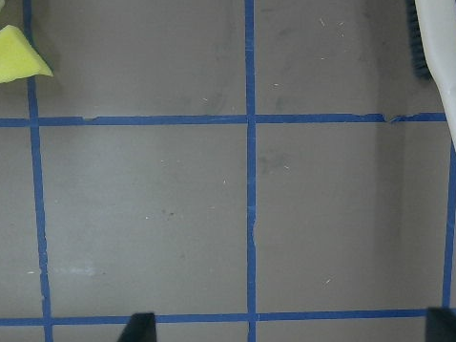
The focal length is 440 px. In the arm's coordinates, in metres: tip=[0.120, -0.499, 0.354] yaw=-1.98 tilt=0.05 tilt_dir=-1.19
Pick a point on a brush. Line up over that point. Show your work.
Brush: pixel (436, 45)
Spot straight below the gripper: (256, 190)
Gap right in the image ≈ 0.183 m
Gap up in the image ≈ 0.153 m
Image right, in the arm's axes = (cos(yaw), sin(yaw)) = (cos(-1.98), sin(-1.98)) = (-0.398, -0.917)
Image up, in the arm's axes = (-sin(yaw), cos(yaw)) = (0.917, -0.398)
Move = gap right × image right + gap up × image up = 0.183 × (-0.398, -0.917) + 0.153 × (0.917, -0.398) = (0.067, -0.229) m
Target = tip + move = (0.120, -0.499) + (0.067, -0.229) = (0.187, -0.728) m
Distance to move = √(0.067² + (-0.229)²) = 0.239 m
Lined up before moving (within 0.02 m)? 0.239 ≥ 0.02, so no
